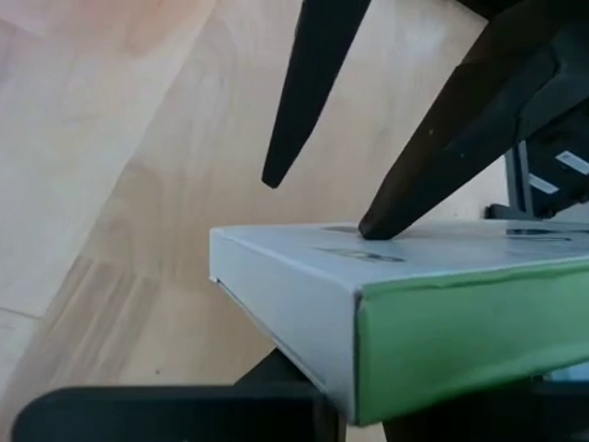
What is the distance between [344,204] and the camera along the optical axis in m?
0.195

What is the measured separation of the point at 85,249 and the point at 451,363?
0.129m

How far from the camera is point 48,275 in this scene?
5.24 inches

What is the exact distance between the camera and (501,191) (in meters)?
0.247

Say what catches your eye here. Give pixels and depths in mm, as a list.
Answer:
- small white box [474, 322]: 52 mm

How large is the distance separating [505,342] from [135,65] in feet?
0.635

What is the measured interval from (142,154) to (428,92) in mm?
196

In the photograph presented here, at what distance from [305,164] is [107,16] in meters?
0.120

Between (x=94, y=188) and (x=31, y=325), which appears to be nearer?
(x=31, y=325)

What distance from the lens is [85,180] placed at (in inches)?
6.05

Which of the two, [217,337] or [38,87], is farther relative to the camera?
[38,87]

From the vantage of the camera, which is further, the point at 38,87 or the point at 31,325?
the point at 38,87

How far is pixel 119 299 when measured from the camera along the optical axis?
0.137m

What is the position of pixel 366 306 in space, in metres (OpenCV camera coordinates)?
(0.009, 0.010, 0.048)

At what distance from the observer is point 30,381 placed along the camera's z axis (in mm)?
118

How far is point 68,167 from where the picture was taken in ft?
0.505

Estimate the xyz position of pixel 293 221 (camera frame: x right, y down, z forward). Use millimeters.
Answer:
(0, 0, 179)

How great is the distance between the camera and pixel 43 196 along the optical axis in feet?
0.476
